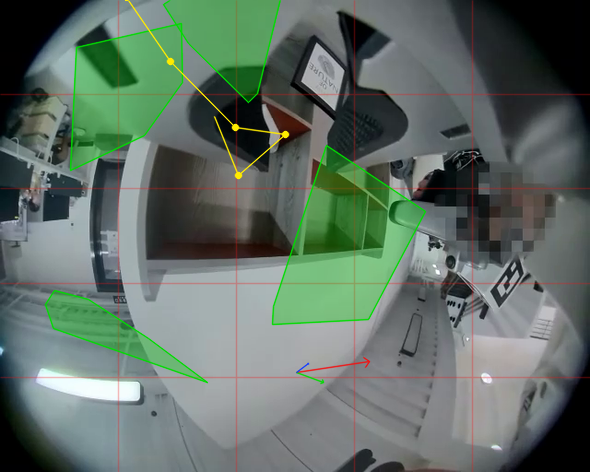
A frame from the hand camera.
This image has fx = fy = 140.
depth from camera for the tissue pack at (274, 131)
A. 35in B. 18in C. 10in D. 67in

C

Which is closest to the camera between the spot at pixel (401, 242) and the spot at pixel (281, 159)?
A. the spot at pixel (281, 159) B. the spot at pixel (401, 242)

A

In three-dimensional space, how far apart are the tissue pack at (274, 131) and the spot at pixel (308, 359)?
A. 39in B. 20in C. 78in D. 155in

A

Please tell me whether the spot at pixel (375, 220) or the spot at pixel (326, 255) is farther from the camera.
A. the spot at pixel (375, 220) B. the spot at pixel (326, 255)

A

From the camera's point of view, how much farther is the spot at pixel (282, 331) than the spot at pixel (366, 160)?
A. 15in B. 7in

A

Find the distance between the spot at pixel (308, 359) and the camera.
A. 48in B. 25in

B

